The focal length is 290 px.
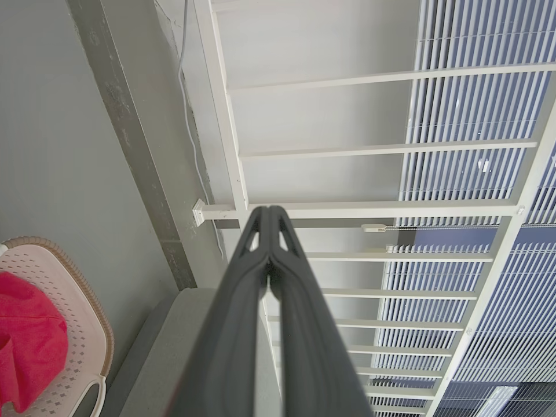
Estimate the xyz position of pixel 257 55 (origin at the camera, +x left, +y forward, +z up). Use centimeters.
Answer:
(6.5, 89.1, 49.2)

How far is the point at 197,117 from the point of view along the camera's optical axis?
39.45 inches

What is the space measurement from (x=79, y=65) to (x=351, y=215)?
80.8cm

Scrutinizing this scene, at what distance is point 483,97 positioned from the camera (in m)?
0.744

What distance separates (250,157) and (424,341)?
114.3 cm

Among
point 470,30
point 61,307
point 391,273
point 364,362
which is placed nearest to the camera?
point 61,307

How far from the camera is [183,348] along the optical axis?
616 millimetres

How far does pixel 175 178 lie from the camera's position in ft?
2.679

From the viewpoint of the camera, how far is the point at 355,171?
1086mm

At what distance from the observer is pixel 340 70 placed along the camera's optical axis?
0.898 m

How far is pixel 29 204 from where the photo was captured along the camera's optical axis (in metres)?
0.447

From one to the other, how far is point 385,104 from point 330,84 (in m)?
0.351

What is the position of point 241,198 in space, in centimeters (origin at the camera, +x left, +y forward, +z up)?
(11.5, 89.6, 3.3)

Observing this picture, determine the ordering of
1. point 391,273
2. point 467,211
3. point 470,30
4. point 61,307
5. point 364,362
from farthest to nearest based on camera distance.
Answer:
point 364,362, point 391,273, point 467,211, point 470,30, point 61,307

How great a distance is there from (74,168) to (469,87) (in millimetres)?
956

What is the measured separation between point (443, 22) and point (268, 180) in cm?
71.4

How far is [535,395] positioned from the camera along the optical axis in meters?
1.589

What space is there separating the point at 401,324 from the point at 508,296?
451 millimetres

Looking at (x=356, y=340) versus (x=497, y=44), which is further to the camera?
(x=356, y=340)

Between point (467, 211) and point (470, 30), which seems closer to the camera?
point (470, 30)

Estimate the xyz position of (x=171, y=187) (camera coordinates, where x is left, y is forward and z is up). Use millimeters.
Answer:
(304, 793, 60)

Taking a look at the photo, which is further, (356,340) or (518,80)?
(356,340)

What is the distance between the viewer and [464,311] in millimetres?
1204
